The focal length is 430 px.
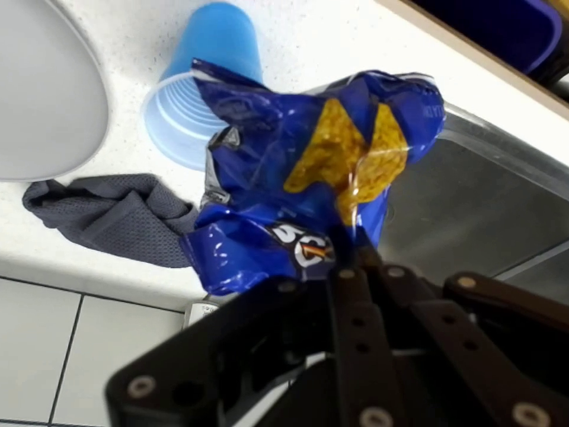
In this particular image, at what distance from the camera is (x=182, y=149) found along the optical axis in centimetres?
32.7

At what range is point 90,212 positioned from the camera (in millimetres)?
500

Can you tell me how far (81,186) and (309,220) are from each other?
1.379 feet

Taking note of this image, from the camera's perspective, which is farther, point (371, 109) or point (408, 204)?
point (408, 204)

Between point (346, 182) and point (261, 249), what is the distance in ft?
0.12

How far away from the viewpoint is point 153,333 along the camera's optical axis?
0.75m

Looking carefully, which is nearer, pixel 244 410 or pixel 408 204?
pixel 244 410

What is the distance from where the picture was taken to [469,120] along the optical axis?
44.5 centimetres

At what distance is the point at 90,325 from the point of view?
2.293 feet

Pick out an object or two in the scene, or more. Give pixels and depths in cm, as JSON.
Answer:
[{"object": "blue bag", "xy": [288, 172], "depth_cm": 14.9}, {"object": "cup", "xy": [223, 45], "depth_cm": 28.0}]

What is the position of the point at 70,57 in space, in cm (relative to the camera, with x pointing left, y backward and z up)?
(18.8, -37.5, 13.7)

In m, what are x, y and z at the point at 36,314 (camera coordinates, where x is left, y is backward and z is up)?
(0.388, -0.666, -0.158)

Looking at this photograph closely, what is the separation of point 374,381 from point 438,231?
27.76 inches

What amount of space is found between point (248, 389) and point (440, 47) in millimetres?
357

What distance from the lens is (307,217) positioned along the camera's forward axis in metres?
0.15

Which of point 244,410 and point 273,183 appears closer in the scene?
point 244,410

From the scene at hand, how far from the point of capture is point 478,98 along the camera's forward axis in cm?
42.2

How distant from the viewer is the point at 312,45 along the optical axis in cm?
37.1
